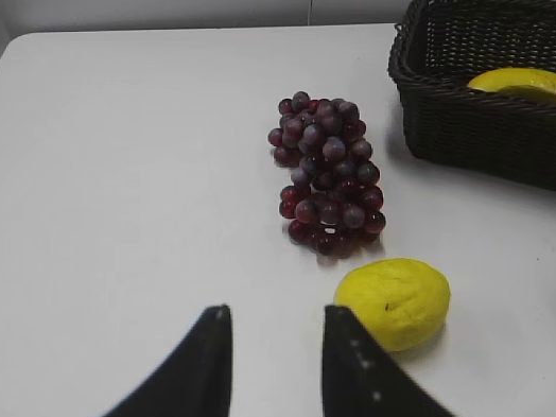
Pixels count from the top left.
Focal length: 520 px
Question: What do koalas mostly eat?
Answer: Koalas mostly eat eucalyptus leaves.

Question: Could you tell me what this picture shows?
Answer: A bunch of dark grapes and a yellow, lemon-like fruit lie near a dark woven basket with something yellow inside, with the dark tips of a gripper at the bottom edge.

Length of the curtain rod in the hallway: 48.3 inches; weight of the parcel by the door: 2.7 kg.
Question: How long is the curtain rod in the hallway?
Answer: 48.3 inches

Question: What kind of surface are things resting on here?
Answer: They are on a plain white, smooth surface.

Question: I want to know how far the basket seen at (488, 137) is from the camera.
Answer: 42.4cm.

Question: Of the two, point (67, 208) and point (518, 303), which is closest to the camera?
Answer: Point (518, 303).

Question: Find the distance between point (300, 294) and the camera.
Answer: 38.3cm.

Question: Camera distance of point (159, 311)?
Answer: 37.8cm.

